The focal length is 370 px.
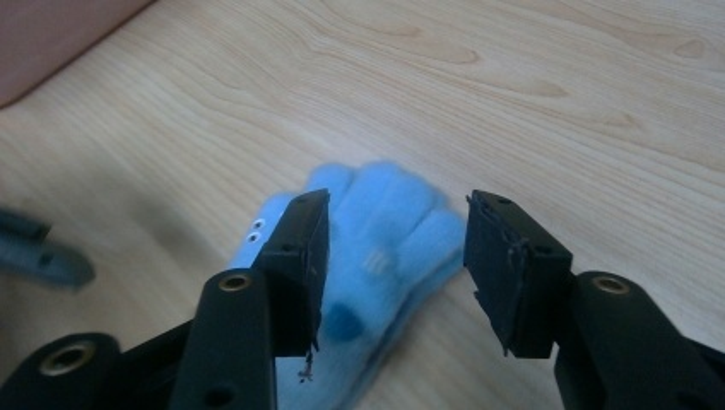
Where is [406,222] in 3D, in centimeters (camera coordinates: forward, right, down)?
(15.0, 1.8, 0.7)

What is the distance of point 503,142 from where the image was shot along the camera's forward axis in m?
0.181

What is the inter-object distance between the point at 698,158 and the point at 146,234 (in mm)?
263

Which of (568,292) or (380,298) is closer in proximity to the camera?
(568,292)

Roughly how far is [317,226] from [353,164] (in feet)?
0.348

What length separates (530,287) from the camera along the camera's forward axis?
0.072 metres

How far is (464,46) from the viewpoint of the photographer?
214mm

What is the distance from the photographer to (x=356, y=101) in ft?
0.682

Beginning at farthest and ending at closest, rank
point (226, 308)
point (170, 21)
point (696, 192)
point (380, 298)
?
point (170, 21), point (696, 192), point (380, 298), point (226, 308)

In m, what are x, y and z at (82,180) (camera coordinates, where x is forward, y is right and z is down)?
(0.212, -0.160, -0.015)

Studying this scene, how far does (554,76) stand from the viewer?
19.5 centimetres

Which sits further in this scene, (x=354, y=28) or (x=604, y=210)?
(x=354, y=28)

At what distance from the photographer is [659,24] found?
0.654 ft

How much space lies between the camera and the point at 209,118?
0.719 ft

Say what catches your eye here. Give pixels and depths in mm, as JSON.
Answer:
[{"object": "glove", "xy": [385, 205], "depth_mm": 155}]

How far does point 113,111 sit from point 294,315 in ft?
0.757

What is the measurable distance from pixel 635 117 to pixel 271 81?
0.195m

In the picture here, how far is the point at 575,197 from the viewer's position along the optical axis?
163 millimetres
